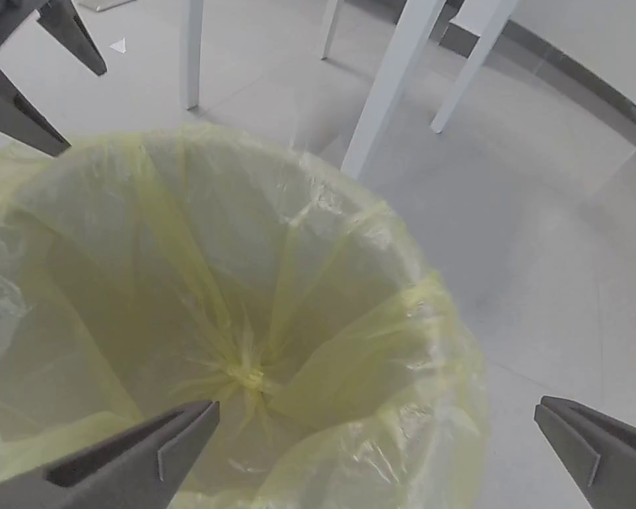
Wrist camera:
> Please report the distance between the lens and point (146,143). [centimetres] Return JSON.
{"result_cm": 17.3}
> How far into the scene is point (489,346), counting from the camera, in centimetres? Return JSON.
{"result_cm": 41.9}
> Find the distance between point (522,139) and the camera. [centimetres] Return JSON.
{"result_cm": 78.7}
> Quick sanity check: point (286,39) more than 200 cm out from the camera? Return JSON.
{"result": false}
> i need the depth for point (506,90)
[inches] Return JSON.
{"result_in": 38.2}
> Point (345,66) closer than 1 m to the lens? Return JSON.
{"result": true}
